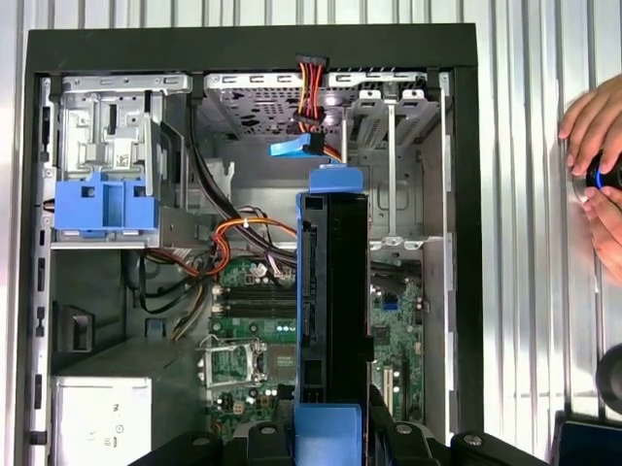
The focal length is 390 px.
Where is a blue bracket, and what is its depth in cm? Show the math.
Location: (98, 206)
Endpoints: (54, 204), (157, 204)
Apparent span = 157 - 54 = 103 px
Physical span ≈ 8.3 cm
Depth = focal length × physical span / apparent span = 390 × 8.3 / 103 = 31.4 cm
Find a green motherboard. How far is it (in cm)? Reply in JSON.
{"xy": [262, 316], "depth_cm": 44.3}
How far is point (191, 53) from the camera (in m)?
0.302
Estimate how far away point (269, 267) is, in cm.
43.4
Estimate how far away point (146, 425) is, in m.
0.306
